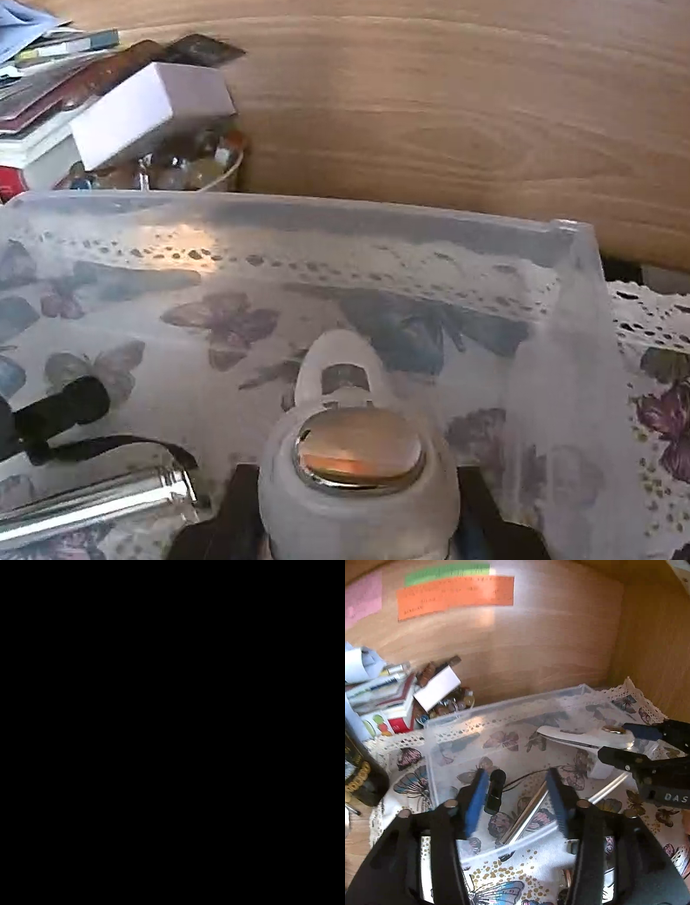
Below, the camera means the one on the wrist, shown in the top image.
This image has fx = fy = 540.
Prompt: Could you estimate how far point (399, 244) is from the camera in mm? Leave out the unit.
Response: 204

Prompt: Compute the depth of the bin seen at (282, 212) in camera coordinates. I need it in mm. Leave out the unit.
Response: 202

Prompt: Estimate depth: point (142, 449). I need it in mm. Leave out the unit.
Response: 191

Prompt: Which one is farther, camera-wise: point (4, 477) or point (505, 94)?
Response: point (505, 94)

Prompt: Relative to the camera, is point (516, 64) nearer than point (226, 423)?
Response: No.

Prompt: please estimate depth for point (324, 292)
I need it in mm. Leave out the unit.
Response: 263

